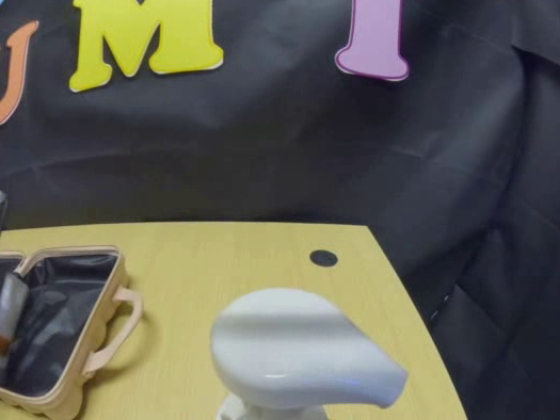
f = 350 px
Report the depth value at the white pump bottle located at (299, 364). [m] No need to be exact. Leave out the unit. 0.07
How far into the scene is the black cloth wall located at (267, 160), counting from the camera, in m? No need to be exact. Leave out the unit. 0.71
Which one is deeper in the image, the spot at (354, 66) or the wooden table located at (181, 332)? spot at (354, 66)
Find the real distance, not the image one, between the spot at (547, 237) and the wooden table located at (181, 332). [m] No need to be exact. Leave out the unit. 0.89
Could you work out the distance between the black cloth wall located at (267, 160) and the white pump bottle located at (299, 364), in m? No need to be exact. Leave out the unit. 0.67
